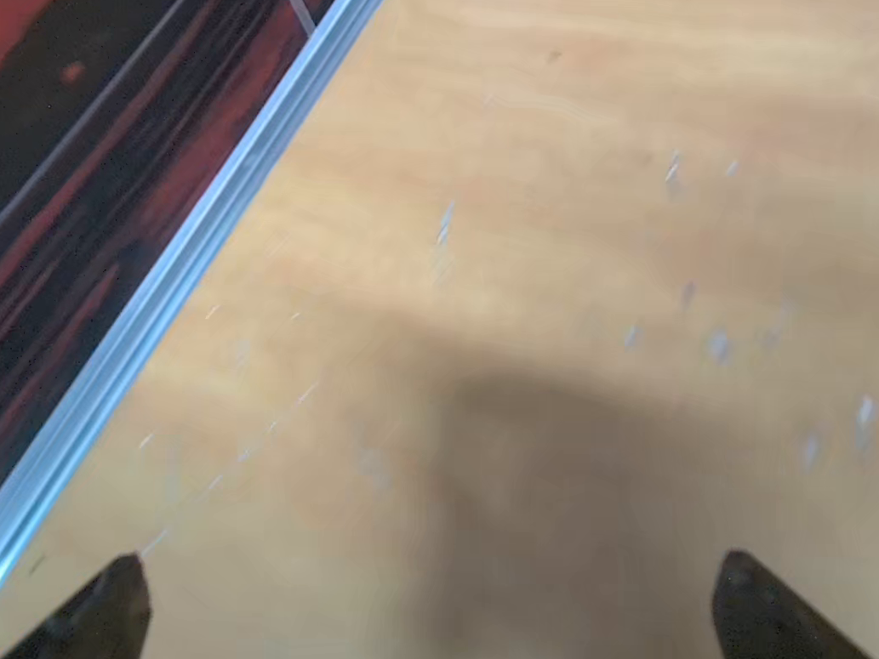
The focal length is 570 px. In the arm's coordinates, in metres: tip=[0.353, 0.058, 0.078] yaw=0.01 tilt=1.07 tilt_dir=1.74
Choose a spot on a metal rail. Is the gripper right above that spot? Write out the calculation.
Metal rail: at (202, 235)
Going straight down, the gripper lands at: (497, 612)
Gap right in the picture ≈ -0.134 m
Gap up in the picture ≈ 0.151 m
Picture right, in the arm's axes = (cos(yaw), sin(yaw)) = (cos(0.01), sin(0.01)) = (1.000, 0.010)
Picture up, in the arm's axes = (-sin(yaw), cos(yaw)) = (-0.010, 1.000)
Move = gap right × picture right + gap up × picture up = -0.134 × (1.000, 0.010) + 0.151 × (-0.010, 1.000) = (-0.136, 0.150) m
New position = tip + move = (0.353, 0.058) + (-0.136, 0.150) = (0.217, 0.208) m
Distance to move = √((-0.136)² + 0.150²) = 0.202 m
Lined up (within 0.02 m)? 0.202 ≥ 0.02, so no
